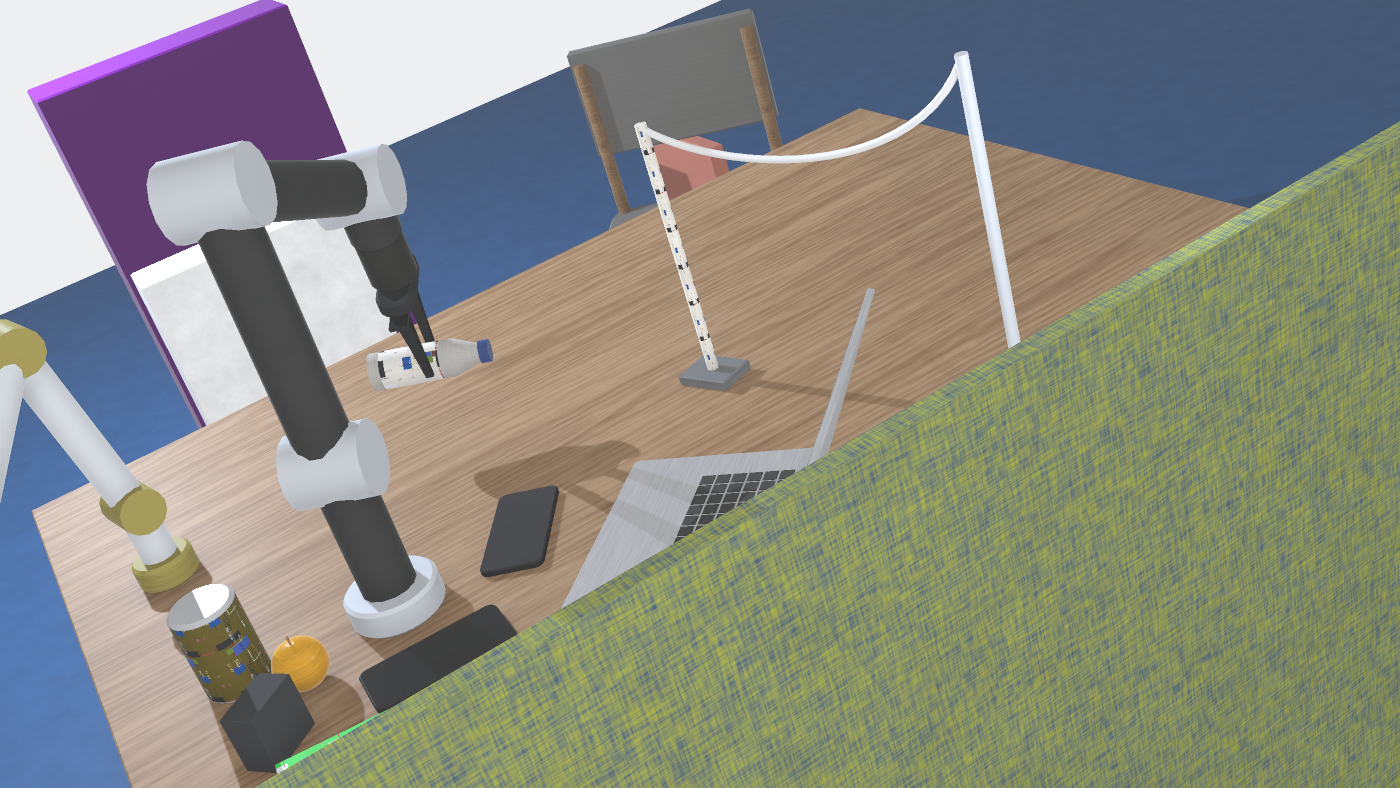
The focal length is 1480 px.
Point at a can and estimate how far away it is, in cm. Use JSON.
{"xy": [218, 641], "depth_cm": 153.8}
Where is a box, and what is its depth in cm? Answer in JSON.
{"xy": [267, 722], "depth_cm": 144.3}
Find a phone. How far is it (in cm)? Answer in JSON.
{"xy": [435, 657], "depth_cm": 153.7}
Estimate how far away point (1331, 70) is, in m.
4.191
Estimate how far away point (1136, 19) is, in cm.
496.3
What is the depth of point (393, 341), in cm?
228.4
